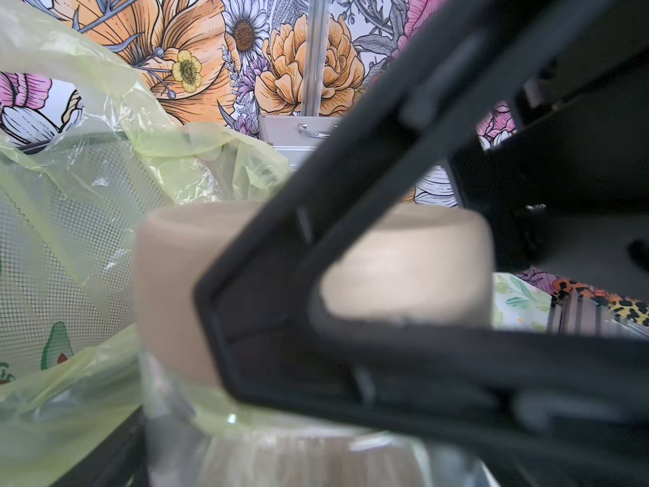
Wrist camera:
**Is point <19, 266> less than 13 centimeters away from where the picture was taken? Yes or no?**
no

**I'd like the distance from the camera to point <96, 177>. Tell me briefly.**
The estimated depth of point <96, 177> from the camera is 23.2 centimeters.

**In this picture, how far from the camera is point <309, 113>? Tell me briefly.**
The estimated depth of point <309, 113> from the camera is 80.0 centimeters.

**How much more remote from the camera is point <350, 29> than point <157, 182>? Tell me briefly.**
With point <157, 182> set to zero depth, point <350, 29> sits at 38.4 centimeters.

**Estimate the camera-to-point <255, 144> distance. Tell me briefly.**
Point <255, 144> appears at a camera distance of 23.9 centimeters.

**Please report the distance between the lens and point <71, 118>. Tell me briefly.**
The z-distance from the camera to point <71, 118> is 38.8 centimeters.

